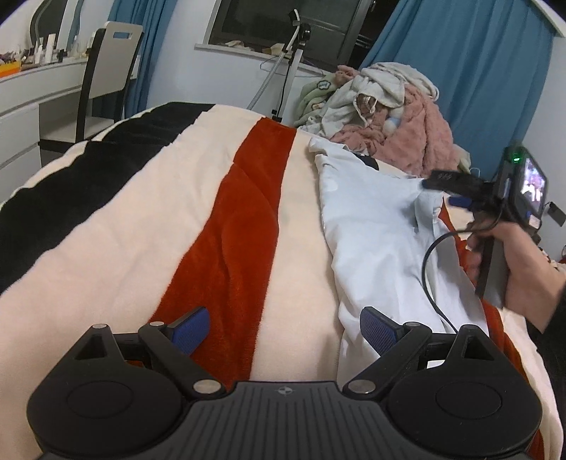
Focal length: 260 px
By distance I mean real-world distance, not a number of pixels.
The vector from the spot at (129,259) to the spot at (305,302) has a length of 15.3 cm.
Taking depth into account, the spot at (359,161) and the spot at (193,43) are 161.5 cm apart.
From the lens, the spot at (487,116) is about 131.4 cm away.
